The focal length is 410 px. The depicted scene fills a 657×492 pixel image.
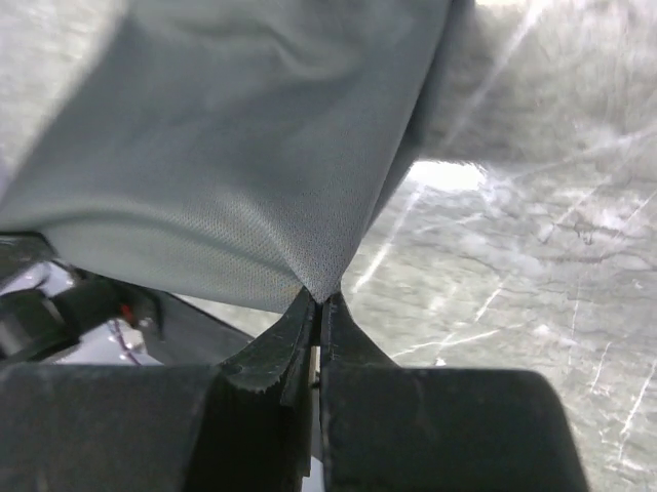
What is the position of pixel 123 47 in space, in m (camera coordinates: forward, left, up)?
(0.251, 0.134, 0.124)

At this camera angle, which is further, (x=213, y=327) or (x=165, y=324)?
(x=165, y=324)

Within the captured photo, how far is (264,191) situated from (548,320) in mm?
189

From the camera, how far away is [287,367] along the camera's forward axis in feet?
0.247

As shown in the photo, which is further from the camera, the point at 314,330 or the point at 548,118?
the point at 548,118

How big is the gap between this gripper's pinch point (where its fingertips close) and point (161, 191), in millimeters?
83

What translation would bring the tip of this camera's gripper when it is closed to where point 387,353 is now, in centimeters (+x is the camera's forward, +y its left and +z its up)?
(17.2, -4.6, -6.9)

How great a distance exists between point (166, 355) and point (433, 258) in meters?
0.417

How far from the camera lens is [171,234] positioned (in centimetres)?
16.8

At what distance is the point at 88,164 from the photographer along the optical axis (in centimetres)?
19.5

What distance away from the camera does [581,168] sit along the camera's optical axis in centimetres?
20.1

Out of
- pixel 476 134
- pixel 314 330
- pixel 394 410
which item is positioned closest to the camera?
pixel 394 410

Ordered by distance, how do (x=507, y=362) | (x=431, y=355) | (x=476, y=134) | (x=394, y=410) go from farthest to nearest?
(x=431, y=355), (x=507, y=362), (x=476, y=134), (x=394, y=410)

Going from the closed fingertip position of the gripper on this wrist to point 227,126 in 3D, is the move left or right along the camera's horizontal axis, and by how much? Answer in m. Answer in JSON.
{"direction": "left", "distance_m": 0.047}

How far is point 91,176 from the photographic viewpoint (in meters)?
0.189

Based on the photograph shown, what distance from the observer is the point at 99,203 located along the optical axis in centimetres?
17.8

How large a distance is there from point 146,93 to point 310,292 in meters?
0.170

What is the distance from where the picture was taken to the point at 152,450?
3.0 centimetres

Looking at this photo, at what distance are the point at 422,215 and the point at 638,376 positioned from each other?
15.2 centimetres

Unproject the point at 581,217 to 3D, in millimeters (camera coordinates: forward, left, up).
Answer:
(210, -128, 14)

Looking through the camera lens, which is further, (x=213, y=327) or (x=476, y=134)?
(x=213, y=327)

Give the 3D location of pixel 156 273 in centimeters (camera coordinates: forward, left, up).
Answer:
(18.1, 8.1, -1.3)

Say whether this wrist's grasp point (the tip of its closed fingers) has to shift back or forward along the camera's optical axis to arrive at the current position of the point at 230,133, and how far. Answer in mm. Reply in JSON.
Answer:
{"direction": "forward", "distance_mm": 40}

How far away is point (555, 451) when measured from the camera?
2.9 centimetres

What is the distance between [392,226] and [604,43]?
0.147m

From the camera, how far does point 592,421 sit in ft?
0.820

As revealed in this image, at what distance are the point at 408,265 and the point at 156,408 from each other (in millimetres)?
256
